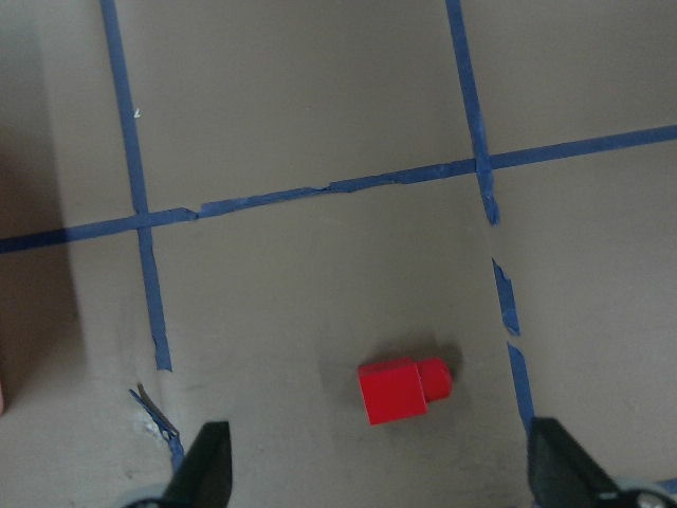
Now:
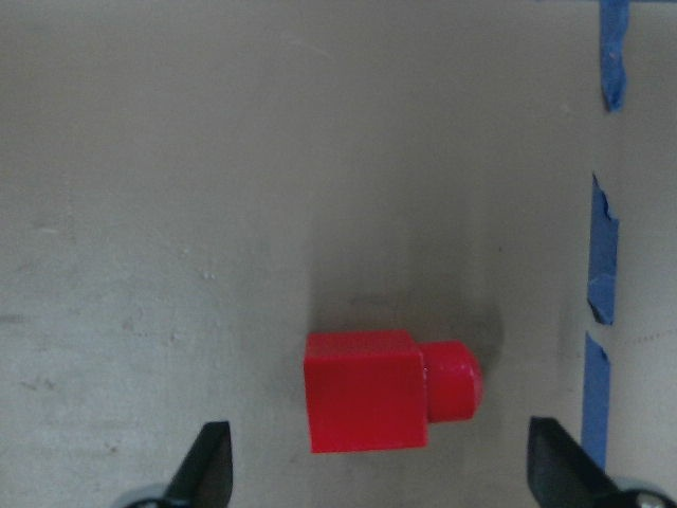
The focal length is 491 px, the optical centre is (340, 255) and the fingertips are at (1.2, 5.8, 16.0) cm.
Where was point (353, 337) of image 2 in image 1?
[381, 364]
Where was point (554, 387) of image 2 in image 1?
[495, 375]
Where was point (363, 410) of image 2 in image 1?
[392, 399]
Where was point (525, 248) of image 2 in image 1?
[463, 302]
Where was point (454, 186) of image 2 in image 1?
[419, 278]
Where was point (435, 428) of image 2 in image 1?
[432, 405]
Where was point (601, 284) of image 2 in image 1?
[509, 314]
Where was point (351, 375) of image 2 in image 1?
[383, 382]
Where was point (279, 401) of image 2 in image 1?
[347, 406]
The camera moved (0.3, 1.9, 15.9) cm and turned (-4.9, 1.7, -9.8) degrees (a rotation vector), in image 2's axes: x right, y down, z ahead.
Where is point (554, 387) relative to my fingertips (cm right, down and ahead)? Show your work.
In image 1: (495, 375)
Lens distortion: small
With the camera's turn undone = (495, 375) rotated by (4.9, -1.7, 9.8) degrees = (458, 353)
Parallax in x = 458 − 554 = -96 px
Pixels from centre = 458 − 340 = 118 px
Depth = (focal length × move right − pixels from centre × move ahead) / parallax = (491 × 0.3 − 118 × 15.9) / (-96) = (147.3 − 1876.2) / (-96) = -1728.9 / (-96) = 18.0 cm
Right of the camera = (x − centre x) × depth / focal length = (554 − 340) × 18.0 / 491 = 7.8 cm
Down from the camera = (y − centre y) × depth / focal length = (387 − 255) × 18.0 / 491 = 4.8 cm
Offset = (right, down, depth) − fingertips = (7.8, 4.8, 18.0) − (1.2, 5.8, 16.0) = (6.6, -1.0, 2.0) cm
Is that point where the fingertips would close? no
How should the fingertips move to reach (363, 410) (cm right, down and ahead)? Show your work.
In image 1: (392, 399)
Lens distortion: small
With the camera's turn undone = (392, 399) rotated by (4.9, -1.7, 9.8) degrees = (355, 360)
Parallax in y = 360 − 410 = -50 px
Pixels from centre = 360 − 255 = 105 px
Depth = (focal length × move down − pixels from centre × move ahead) / parallax = (491 × 1.9 − 105 × 15.9) / (-50) = (932.9 − 1669.5) / (-50) = -736.6 / (-50) = 14.7 cm
Right of the camera = (x − centre x) × depth / focal length = (363 − 340) × 14.7 / 491 = 0.7 cm
Down from the camera = (y − centre y) × depth / focal length = (410 − 255) × 14.7 / 491 = 4.6 cm
Offset = (right, down, depth) − fingertips = (0.7, 4.6, 14.7) − (1.2, 5.8, 16.0) = (-0.5, -1.2, -1.3) cm
Is that point where the fingertips would close? maybe
